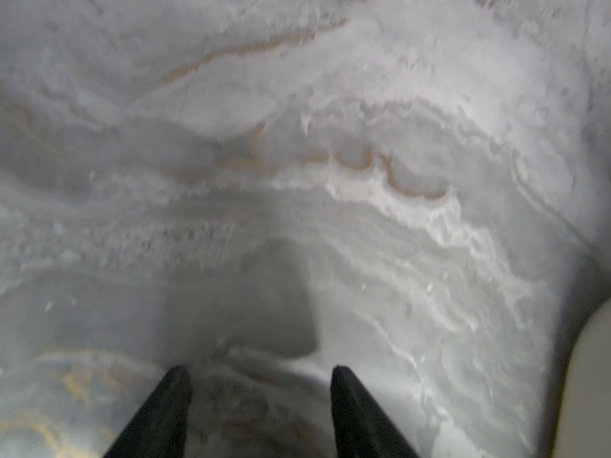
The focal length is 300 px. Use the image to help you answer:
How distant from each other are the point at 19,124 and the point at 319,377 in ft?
0.40

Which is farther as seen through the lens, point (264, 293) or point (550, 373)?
point (550, 373)

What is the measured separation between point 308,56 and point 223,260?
74mm

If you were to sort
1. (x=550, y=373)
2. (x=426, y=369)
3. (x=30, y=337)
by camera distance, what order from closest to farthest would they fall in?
(x=30, y=337), (x=426, y=369), (x=550, y=373)

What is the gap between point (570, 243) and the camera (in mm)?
149

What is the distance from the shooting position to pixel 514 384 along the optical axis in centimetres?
14.1

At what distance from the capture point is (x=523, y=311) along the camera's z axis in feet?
0.46

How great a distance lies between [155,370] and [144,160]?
63mm

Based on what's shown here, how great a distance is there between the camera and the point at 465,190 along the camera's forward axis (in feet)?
0.43

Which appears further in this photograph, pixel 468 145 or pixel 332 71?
pixel 468 145

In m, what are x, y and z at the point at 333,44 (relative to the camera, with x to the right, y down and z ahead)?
(0.009, -0.063, 0.109)

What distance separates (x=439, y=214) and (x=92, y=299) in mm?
127

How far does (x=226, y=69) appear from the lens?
96mm

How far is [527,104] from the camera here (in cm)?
13.9

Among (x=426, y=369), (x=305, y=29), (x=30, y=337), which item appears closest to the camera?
(x=30, y=337)

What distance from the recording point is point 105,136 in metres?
0.08

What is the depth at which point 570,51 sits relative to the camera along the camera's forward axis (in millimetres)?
146

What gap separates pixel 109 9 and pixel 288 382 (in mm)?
129

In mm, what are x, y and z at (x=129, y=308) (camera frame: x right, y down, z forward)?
(-56, 24, 89)

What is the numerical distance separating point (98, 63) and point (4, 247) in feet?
0.19

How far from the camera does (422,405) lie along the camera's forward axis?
12.6cm

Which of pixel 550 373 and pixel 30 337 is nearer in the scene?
pixel 30 337

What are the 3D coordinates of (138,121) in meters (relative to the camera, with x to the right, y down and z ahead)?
(-0.053, -0.032, 0.088)
